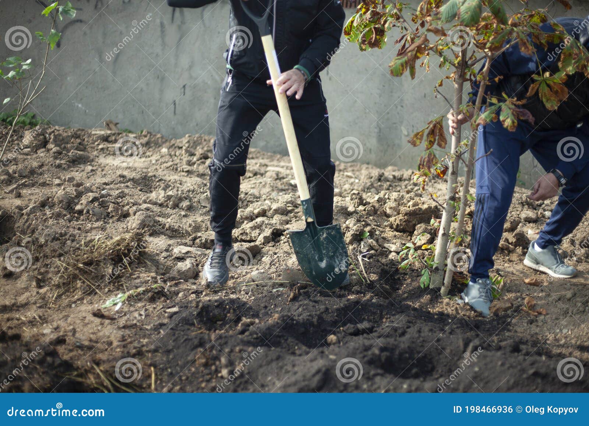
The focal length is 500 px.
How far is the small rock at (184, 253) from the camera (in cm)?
340.2
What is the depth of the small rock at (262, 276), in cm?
311.9
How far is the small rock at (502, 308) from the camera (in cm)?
288.1
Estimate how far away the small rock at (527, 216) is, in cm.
422.3
